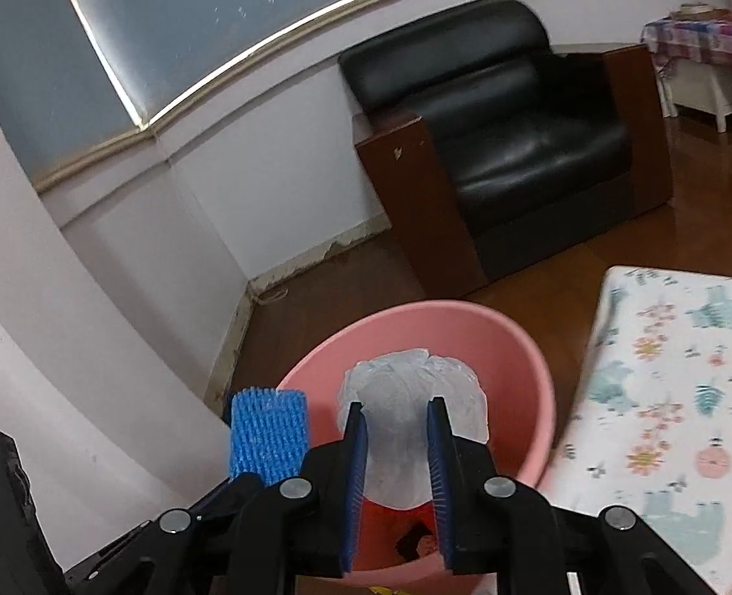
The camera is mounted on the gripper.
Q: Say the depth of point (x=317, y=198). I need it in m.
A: Roughly 1.77 metres
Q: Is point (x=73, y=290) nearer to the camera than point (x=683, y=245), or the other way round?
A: Point (x=73, y=290)
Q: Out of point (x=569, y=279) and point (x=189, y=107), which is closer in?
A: Point (x=569, y=279)
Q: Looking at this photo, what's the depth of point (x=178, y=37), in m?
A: Roughly 1.29 metres
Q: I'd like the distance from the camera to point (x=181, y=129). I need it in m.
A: Roughly 1.49 metres
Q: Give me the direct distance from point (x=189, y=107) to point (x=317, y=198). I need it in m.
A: Roughly 0.73 metres
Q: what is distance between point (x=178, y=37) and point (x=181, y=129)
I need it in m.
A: Roughly 0.43 metres
